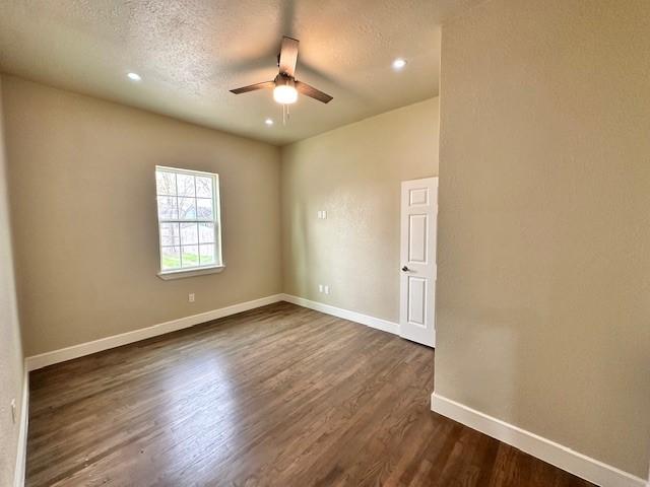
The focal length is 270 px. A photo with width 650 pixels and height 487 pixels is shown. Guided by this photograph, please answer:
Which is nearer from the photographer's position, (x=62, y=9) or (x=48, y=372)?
(x=62, y=9)

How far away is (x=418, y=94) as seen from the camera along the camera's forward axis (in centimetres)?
299

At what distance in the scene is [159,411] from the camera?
211 cm

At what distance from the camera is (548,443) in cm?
163

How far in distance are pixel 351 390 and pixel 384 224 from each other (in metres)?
2.05

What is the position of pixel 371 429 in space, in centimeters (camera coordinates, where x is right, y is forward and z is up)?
(33, 191, -132)

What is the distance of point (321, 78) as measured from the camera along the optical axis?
2.63 metres

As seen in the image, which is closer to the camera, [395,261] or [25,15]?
[25,15]

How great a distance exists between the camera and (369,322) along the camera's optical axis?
12.6 feet

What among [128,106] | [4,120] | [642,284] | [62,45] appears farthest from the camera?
[128,106]

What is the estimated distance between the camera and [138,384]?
8.14ft

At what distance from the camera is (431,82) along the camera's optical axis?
272 cm

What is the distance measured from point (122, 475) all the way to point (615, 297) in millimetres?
2910

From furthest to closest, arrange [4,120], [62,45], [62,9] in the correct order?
[4,120], [62,45], [62,9]

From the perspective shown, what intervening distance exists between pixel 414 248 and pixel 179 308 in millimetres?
3294

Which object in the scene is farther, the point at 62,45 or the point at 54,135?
the point at 54,135

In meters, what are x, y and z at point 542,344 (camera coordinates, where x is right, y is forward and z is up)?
(1.31, 1.63, -0.61)

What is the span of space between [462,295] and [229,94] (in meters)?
3.01

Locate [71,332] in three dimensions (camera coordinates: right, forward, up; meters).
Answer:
(-2.76, 2.94, -0.97)

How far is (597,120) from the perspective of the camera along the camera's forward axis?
1.43 metres

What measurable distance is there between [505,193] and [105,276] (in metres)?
4.04

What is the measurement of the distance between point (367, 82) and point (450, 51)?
100 centimetres

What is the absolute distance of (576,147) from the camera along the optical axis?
1.49 metres
